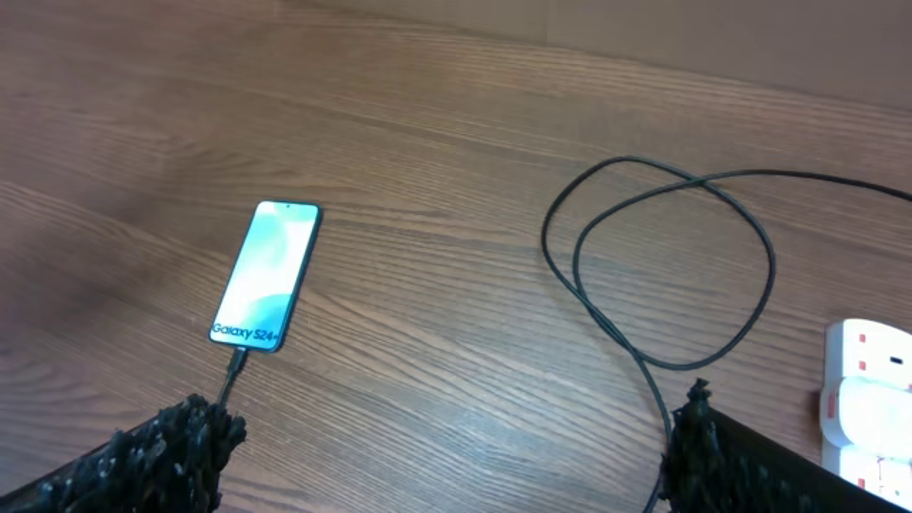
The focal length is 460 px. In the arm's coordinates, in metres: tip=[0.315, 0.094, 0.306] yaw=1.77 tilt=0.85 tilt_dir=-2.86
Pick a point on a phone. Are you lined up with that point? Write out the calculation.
Phone: at (274, 255)
Where the gripper would land if it went straight down: (490, 451)
Offset right in the picture ≈ -0.216 m
Offset up in the picture ≈ 0.184 m
Picture right, in the arm's axes = (cos(yaw), sin(yaw)) = (cos(1.77), sin(1.77)) = (-0.198, 0.980)
Picture up, in the arm's axes = (-sin(yaw), cos(yaw)) = (-0.980, -0.198)
Move = offset right · picture right + offset up · picture up = -0.216 · (-0.198, 0.980) + 0.184 · (-0.980, -0.198) = (-0.138, -0.248) m
New position = tip + move = (0.315, 0.094) + (-0.138, -0.248) = (0.177, -0.154) m
Distance to move = √((-0.138)² + (-0.248)²) = 0.284 m
Lined up (within 0.02 m)? 0.284 ≥ 0.02, so no
